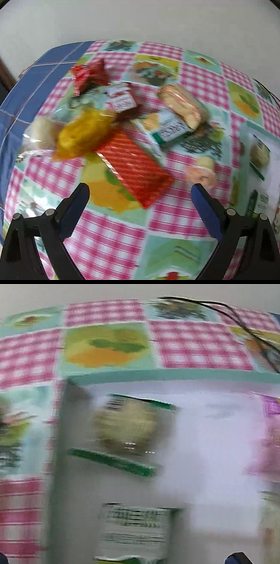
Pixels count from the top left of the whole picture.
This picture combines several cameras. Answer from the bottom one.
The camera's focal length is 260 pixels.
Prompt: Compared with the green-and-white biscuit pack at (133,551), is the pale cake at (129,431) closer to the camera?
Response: No

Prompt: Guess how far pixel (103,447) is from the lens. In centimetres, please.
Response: It's 21.4cm away.

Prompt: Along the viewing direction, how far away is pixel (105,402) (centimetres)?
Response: 23.0cm from the camera.

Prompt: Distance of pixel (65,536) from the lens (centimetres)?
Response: I'd say 16.4cm.

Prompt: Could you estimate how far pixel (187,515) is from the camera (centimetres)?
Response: Approximately 18.0cm.

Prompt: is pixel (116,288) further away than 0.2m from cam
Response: Yes

